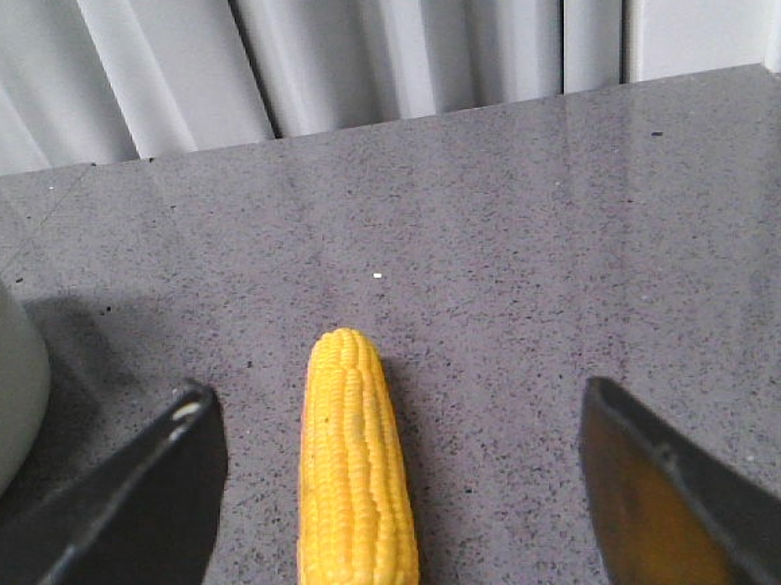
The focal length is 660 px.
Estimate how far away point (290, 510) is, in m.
0.33
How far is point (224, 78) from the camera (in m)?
0.66
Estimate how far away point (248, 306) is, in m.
0.47
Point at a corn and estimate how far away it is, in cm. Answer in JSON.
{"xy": [358, 541], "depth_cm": 26.1}
